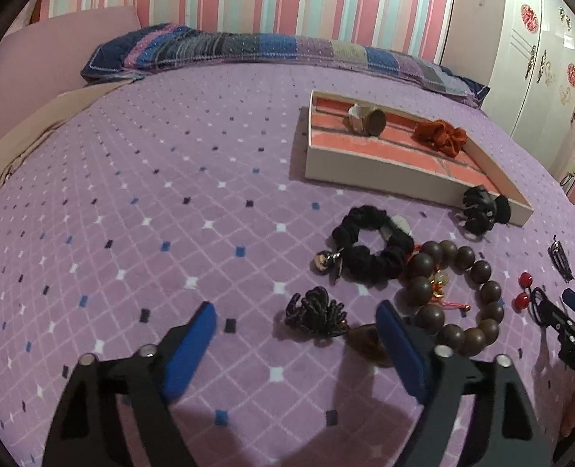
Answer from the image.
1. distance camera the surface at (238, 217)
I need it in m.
Depth: 0.177 m.
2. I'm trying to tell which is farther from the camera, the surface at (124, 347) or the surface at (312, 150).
The surface at (312, 150) is further.
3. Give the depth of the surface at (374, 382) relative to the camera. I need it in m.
0.103 m or so.
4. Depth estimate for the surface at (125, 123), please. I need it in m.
The depth is 0.329 m.
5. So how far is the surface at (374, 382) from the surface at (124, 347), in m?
I get 0.140 m.
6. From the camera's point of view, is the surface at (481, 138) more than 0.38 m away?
Yes.
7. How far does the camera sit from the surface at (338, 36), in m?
That's 1.184 m.
